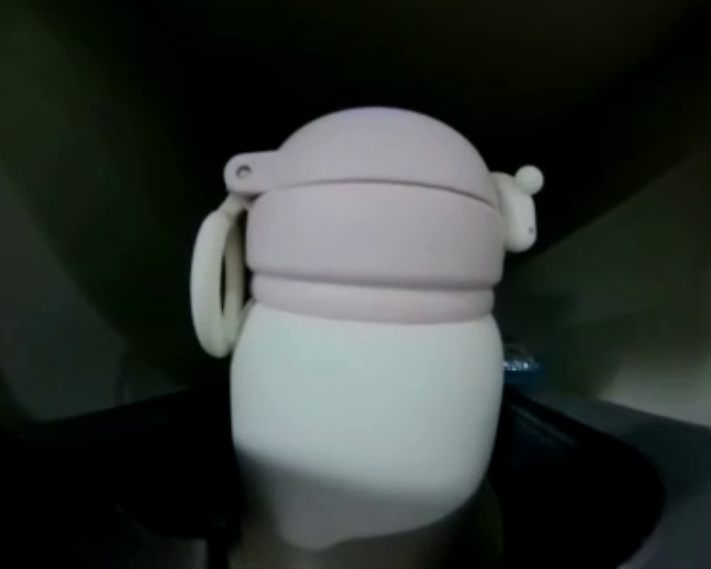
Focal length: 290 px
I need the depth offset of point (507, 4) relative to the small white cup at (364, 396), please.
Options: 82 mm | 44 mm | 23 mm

44 mm

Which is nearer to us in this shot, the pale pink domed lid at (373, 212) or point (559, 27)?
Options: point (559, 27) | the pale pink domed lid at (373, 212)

the pale pink domed lid at (373, 212)

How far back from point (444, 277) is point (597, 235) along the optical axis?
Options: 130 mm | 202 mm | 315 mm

130 mm

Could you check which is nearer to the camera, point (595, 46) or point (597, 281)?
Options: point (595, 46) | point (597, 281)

point (595, 46)

